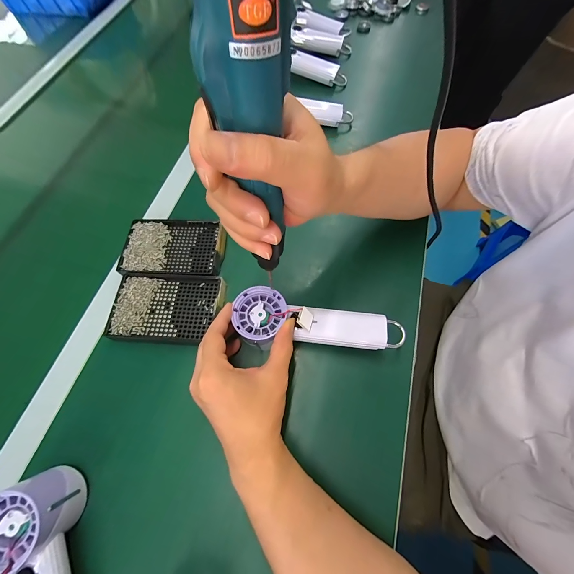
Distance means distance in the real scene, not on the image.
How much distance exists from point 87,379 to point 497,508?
472 mm

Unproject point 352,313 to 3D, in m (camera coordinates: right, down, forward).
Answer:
(0.077, 0.031, 0.313)

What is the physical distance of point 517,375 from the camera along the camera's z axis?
29.9cm

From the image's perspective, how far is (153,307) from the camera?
0.353m

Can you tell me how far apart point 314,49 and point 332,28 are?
0.072 m

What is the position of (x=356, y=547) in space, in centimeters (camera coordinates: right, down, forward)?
(5.7, 21.3, 21.9)

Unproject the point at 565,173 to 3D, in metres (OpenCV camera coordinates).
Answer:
(0.232, -0.094, 0.223)

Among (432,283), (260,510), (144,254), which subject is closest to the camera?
(260,510)

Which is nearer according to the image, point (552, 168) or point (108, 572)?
point (552, 168)

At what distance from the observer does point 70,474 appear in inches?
11.13

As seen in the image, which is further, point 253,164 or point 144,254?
point 144,254

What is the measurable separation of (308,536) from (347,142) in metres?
0.540

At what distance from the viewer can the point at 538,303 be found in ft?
0.912

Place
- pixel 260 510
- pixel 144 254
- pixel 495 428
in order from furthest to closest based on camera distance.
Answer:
1. pixel 144 254
2. pixel 495 428
3. pixel 260 510

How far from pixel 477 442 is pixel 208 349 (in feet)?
1.104

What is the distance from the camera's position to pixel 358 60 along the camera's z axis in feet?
1.862

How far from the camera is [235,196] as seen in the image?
0.165 metres

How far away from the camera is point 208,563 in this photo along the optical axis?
0.272m

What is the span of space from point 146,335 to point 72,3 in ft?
3.182

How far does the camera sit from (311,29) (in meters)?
0.579

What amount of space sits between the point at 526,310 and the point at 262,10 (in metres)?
0.357

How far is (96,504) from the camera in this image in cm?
28.3

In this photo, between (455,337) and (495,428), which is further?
(455,337)
